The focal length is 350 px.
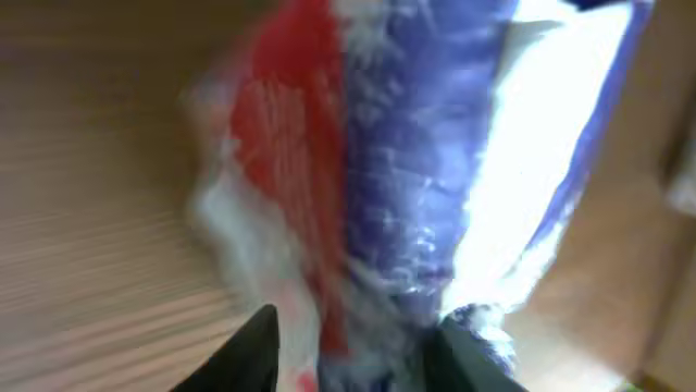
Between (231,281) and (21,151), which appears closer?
(21,151)

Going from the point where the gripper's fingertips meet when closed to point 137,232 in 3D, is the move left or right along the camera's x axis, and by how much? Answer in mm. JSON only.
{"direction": "left", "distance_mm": 82}

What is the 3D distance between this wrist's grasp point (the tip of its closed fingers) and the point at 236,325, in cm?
10.0

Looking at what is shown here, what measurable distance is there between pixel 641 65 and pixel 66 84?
0.373 meters

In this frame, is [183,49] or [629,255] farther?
[629,255]

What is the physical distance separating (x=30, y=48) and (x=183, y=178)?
0.060 m

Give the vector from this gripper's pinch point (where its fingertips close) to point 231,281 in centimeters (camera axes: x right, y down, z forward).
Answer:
(-5.3, 0.6, 7.1)

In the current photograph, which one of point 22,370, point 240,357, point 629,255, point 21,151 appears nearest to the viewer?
point 240,357

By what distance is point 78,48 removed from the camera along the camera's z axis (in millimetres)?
113

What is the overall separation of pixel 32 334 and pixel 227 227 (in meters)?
0.081

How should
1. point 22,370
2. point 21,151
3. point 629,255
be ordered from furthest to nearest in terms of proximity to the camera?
point 629,255 → point 22,370 → point 21,151

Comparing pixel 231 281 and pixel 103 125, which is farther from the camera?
pixel 231 281

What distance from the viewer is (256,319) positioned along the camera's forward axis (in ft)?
0.266

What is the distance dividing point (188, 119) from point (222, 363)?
0.101 meters

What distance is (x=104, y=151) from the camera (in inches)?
4.95

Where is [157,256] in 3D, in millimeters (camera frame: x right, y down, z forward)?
(-78, 26, 146)

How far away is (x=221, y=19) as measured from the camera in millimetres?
130

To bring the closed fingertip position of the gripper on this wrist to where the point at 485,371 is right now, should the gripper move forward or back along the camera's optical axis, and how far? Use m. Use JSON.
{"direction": "back", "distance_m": 0.034}

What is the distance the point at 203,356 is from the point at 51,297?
0.070m

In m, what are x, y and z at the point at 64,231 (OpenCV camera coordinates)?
(-0.102, 0.013, 0.127)

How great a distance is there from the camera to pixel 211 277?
160 millimetres

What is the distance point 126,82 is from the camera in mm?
122

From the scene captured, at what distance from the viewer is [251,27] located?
0.136 metres

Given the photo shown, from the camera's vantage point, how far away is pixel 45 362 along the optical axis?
138 millimetres

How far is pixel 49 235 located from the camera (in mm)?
125

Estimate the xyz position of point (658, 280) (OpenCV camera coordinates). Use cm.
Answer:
(41.3, 11.2, 46.0)

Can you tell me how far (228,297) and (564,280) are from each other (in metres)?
0.312
